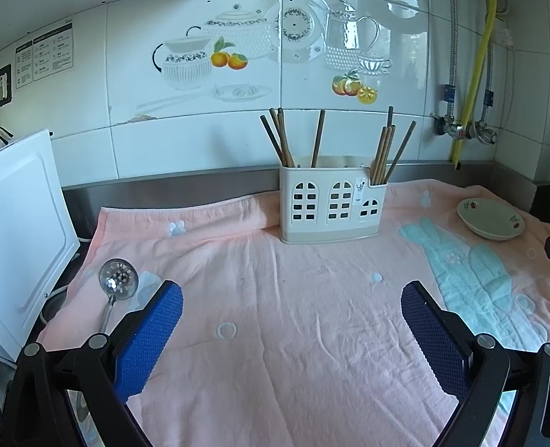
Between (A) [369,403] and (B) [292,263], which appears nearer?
(A) [369,403]

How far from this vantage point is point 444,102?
505mm

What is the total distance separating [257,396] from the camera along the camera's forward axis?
0.794 ft

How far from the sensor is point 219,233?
493 mm

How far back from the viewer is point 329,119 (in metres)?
0.494

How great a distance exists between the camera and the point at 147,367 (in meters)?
0.078

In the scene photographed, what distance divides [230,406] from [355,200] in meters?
0.371

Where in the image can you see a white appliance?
(1, 230)

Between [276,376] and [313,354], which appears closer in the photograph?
[276,376]

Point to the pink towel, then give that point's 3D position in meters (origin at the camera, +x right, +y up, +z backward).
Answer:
[289,318], at (0.018, -0.124, -0.341)

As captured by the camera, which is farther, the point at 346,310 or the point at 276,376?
the point at 346,310

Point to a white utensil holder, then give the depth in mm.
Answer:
(331,205), 456 mm

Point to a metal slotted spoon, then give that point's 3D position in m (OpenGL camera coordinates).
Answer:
(114, 287), at (-0.240, -0.098, -0.349)

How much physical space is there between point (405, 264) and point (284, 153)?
0.275m

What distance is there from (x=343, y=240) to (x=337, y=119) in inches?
9.26

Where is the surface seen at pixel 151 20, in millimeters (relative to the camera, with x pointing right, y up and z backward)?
(-226, 349, -342)

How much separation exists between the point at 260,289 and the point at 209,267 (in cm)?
9.7

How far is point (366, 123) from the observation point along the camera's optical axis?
0.508 meters

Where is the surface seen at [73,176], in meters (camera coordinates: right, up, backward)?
(-0.428, 0.091, -0.453)

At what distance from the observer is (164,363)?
0.884ft

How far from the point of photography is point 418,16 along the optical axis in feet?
1.295
